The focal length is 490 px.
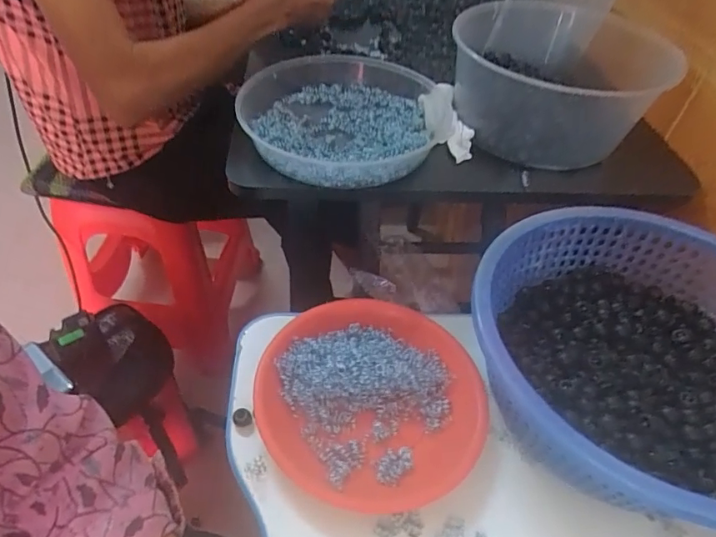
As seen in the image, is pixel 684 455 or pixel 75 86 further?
pixel 75 86

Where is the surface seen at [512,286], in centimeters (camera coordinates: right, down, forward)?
(15.0, 1.8, 49.3)

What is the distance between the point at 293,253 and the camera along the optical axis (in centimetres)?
99.7

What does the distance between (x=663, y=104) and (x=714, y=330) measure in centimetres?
26.4

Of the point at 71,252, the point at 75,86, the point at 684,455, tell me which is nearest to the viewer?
the point at 684,455

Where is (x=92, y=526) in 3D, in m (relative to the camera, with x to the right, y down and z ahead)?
(-0.154, 0.150, 0.269)

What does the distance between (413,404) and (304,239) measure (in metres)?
0.557

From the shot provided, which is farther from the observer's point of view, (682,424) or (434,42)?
(434,42)

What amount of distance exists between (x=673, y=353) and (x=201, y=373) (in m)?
1.003

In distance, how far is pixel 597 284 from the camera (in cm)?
49.7

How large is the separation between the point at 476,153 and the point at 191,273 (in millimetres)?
754

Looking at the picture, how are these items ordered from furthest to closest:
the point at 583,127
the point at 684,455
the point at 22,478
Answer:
the point at 583,127, the point at 684,455, the point at 22,478

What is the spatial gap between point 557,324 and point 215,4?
755mm

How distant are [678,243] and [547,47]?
0.979 ft

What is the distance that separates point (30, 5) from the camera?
0.568m

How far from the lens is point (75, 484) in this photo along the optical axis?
278 millimetres

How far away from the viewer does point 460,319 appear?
52.1 centimetres

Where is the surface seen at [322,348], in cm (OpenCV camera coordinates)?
(-3.2, 7.3, 43.9)

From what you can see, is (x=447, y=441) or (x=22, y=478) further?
(x=447, y=441)

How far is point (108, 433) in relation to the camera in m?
0.308

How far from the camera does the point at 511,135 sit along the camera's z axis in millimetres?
554

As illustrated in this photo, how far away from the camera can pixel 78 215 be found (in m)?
0.883

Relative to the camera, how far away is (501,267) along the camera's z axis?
18.52 inches
